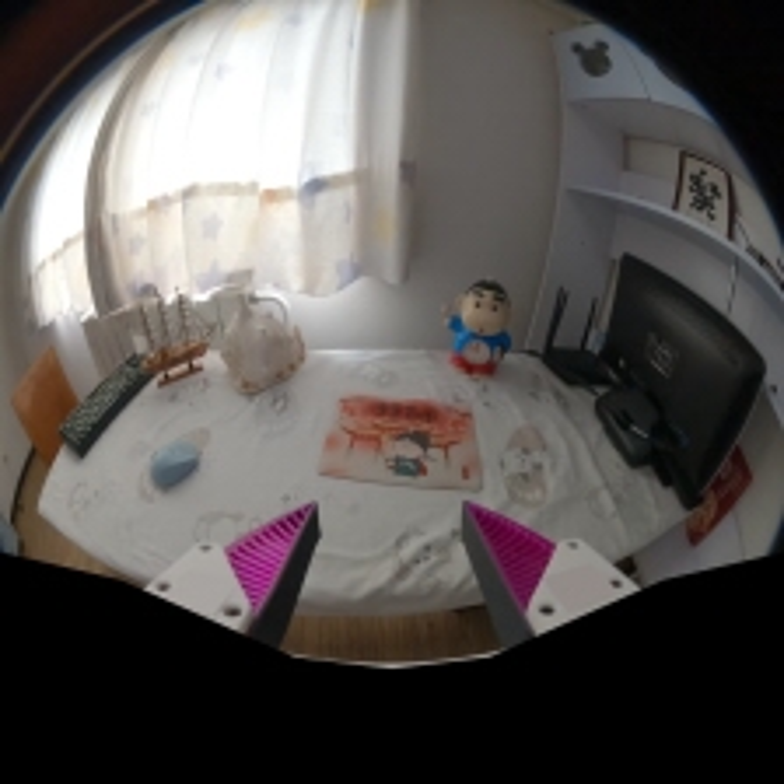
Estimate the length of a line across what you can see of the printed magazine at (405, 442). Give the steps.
Actual span ≈ 26.5 cm
Opposite edges: (328, 437), (478, 448)
Span in the image = sqrt((478 - 328)^2 + (448 - 437)^2) = 150 px
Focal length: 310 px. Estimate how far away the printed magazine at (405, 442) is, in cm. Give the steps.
Distance from the camera = focal length * actual span / span in the image = 310 * 26.5 / 150 = 54.8 cm
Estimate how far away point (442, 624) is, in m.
0.856
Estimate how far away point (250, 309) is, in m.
0.567
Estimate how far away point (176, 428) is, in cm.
48.0
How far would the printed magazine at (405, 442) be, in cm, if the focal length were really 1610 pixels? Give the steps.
Distance from the camera = focal length * actual span / span in the image = 1610 * 26.5 / 150 = 284.4 cm
